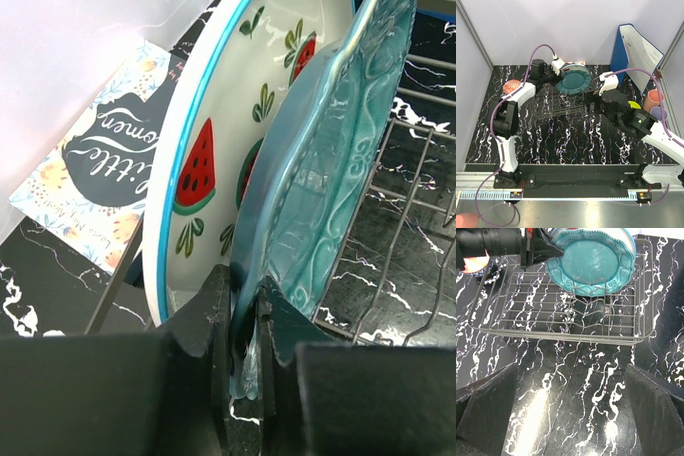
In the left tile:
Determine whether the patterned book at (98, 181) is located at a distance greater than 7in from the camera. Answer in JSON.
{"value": true}
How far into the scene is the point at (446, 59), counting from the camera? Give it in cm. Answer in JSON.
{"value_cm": 32.2}
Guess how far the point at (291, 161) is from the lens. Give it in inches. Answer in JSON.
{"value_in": 4.2}
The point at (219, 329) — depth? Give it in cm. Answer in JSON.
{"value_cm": 9.2}
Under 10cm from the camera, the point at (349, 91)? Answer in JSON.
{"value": false}
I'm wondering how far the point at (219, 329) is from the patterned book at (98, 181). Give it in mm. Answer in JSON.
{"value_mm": 268}
